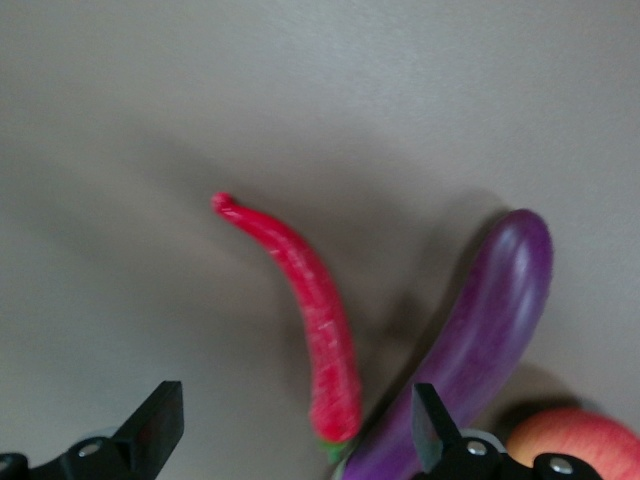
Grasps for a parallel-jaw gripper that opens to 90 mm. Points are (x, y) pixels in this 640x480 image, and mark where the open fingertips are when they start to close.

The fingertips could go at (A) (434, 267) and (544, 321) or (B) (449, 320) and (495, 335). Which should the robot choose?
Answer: A

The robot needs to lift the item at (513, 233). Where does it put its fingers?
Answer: [[412, 277], [542, 350]]

